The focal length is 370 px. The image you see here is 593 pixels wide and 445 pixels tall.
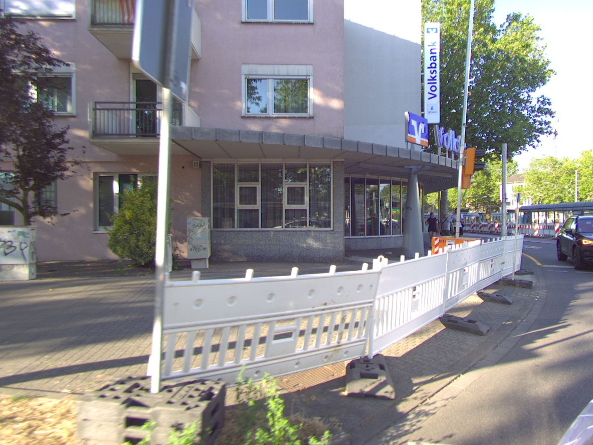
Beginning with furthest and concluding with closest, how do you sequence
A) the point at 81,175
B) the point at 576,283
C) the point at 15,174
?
the point at 81,175 → the point at 15,174 → the point at 576,283

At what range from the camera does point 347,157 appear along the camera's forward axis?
440 inches

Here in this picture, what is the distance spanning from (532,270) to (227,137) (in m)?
9.20

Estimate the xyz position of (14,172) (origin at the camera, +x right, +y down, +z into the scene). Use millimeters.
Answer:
(-7057, -1192, 9407)

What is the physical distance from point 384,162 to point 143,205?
7.58 meters

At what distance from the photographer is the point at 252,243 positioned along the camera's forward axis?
11168 millimetres

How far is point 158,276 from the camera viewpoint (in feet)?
27.7

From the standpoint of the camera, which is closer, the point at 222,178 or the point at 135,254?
the point at 135,254

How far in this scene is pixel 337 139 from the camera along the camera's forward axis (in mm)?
9528

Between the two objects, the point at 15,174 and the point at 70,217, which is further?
the point at 70,217

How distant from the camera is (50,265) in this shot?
9495 millimetres

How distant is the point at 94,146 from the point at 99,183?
1.12m

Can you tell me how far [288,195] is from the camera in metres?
11.3

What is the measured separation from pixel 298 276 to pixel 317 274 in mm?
465

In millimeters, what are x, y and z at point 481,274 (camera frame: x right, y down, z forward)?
(3716, 1003, 7275)

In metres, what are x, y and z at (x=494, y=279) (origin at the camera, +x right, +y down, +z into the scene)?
(4.61, 1.27, 8.45)

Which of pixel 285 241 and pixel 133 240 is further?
pixel 285 241

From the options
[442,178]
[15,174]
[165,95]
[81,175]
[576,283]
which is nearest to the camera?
[165,95]

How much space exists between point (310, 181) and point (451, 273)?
6.47 metres

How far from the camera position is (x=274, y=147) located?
9693mm

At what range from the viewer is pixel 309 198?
1133 centimetres

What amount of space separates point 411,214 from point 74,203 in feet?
35.9

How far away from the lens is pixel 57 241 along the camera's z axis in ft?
36.8
